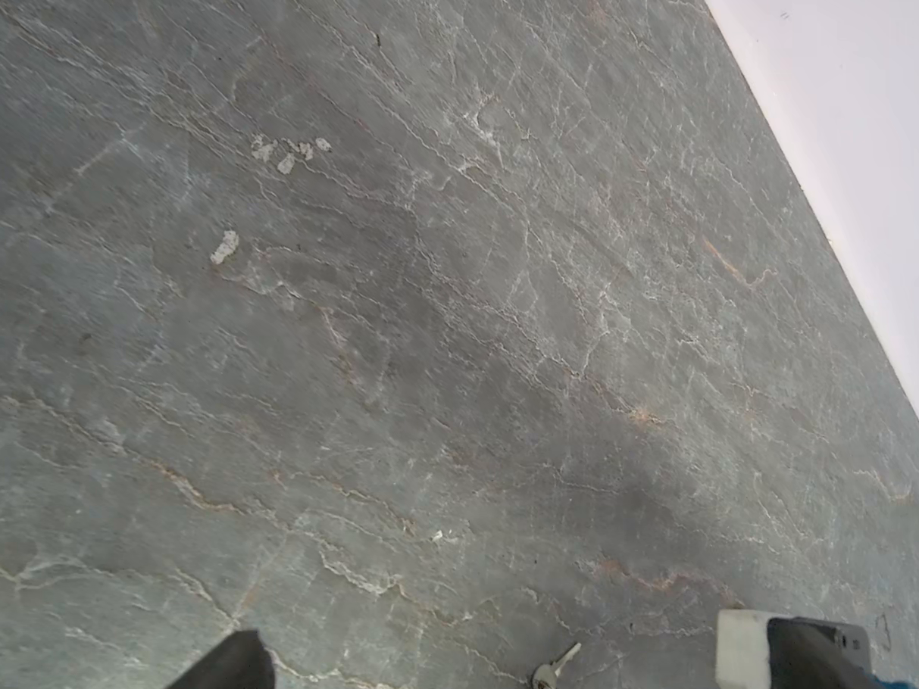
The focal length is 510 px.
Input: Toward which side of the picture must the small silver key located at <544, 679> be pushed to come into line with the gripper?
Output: Left
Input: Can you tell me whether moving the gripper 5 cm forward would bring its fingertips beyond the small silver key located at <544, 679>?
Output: No
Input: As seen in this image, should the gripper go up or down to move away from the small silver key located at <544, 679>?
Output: Up
